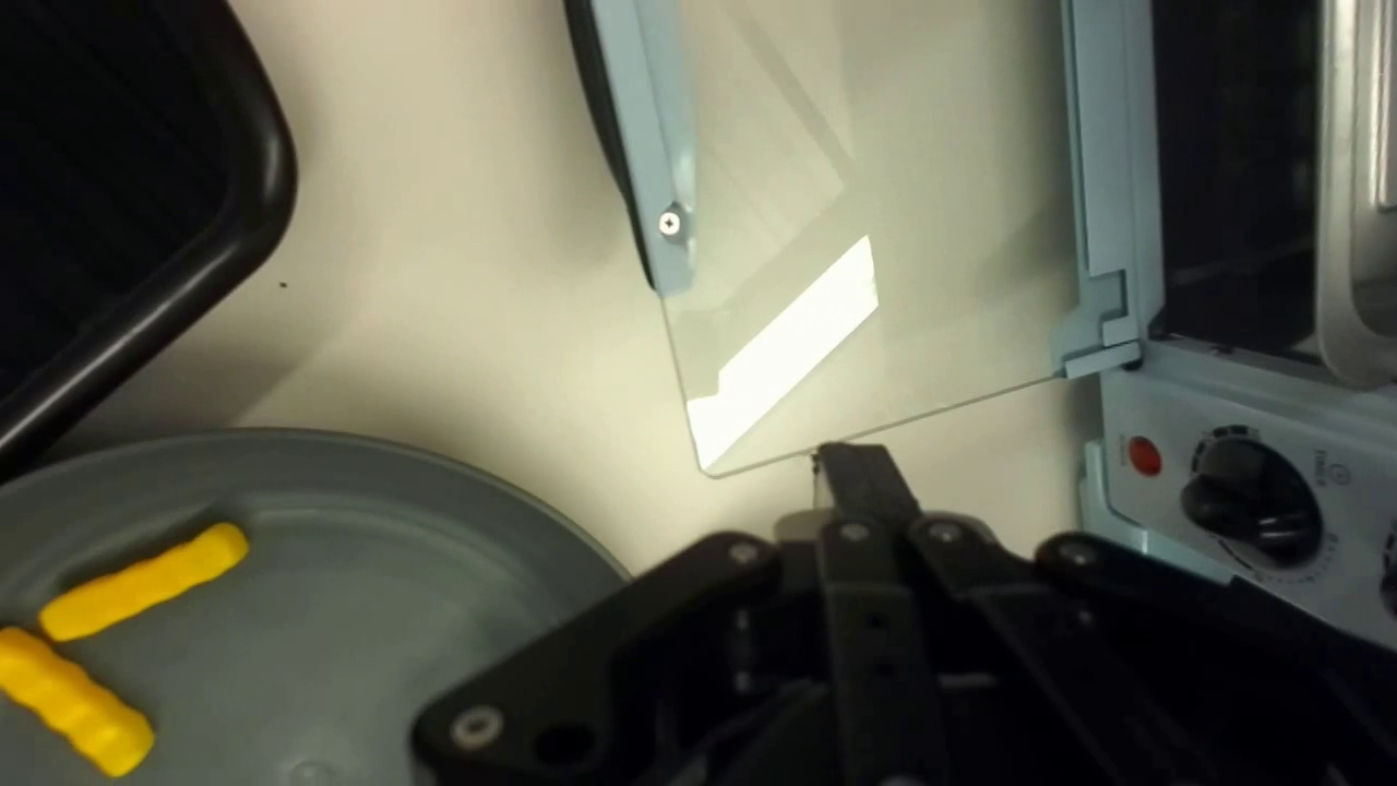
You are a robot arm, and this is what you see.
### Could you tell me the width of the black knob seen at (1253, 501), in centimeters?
3.6 cm

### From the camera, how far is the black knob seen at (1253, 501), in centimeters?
21.8 cm

